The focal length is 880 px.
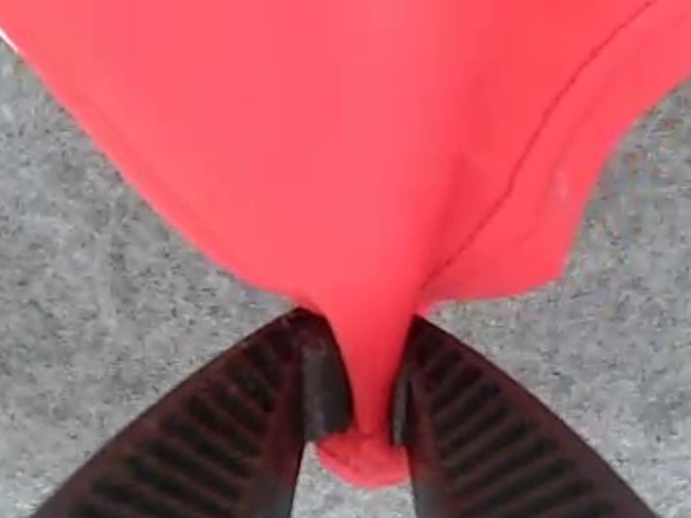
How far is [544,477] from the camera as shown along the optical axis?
0.320 ft

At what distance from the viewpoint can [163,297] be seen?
22.9 centimetres

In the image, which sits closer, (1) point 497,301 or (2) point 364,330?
(2) point 364,330

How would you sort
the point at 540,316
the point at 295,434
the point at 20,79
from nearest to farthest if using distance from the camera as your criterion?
1. the point at 295,434
2. the point at 20,79
3. the point at 540,316

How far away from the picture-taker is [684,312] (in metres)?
0.227

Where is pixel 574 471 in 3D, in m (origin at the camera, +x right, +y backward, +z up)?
(0.025, -0.098, -0.023)

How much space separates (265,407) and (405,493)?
156 millimetres

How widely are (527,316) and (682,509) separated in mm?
84

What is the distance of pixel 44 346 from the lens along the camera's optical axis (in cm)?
23.8

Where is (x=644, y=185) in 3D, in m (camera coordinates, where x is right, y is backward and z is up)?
(0.073, -0.210, 0.018)

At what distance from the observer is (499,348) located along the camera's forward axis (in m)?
0.234

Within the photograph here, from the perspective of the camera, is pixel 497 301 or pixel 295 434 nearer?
pixel 295 434

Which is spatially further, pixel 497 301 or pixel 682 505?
pixel 682 505

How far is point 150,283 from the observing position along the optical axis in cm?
22.8

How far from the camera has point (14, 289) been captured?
0.229 meters

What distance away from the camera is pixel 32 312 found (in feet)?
0.763

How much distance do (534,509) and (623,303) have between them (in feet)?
0.469

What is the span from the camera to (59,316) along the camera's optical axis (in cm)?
23.3

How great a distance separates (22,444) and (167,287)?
65 mm

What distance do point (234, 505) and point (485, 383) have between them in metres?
0.037

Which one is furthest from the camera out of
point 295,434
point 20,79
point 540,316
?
point 540,316

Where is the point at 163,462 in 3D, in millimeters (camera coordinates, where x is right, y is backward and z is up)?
(-19, -100, -22)

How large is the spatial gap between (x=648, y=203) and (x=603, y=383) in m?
0.055
